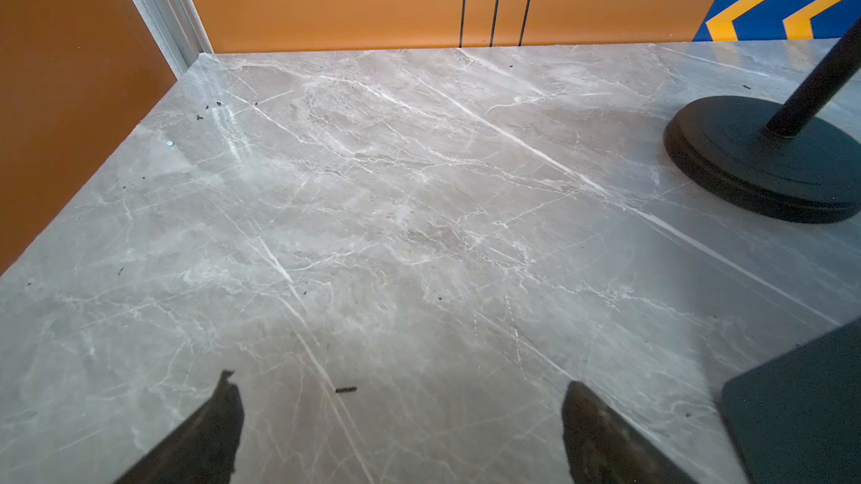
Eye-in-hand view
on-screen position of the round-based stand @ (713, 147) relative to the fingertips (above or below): above
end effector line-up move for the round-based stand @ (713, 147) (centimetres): right 21.3, then up 2.4
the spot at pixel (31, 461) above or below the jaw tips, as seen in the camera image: below
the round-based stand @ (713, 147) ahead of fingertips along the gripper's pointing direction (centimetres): 15.9
